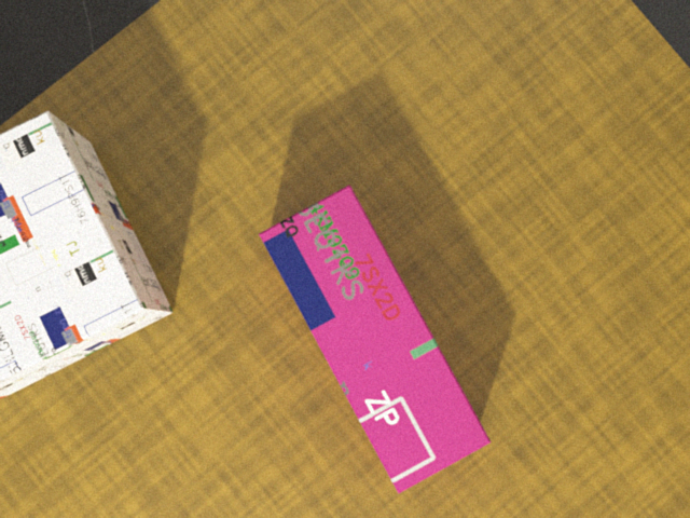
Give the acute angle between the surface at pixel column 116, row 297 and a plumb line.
90 deg

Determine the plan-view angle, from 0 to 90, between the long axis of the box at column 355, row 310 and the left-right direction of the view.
61 deg

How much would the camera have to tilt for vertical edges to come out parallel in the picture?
85 deg

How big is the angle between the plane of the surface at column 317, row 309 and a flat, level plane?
0 deg

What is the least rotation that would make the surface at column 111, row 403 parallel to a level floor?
0 deg

